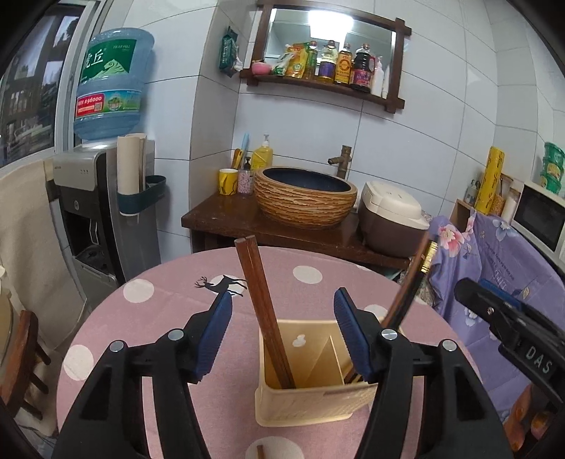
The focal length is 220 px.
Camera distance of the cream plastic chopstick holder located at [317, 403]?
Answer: 0.147m
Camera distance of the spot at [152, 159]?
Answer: 0.653m
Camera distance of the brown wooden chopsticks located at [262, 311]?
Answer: 0.165m
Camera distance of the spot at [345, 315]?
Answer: 0.093m
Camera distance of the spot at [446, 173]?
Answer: 0.901m
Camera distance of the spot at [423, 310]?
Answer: 0.428m
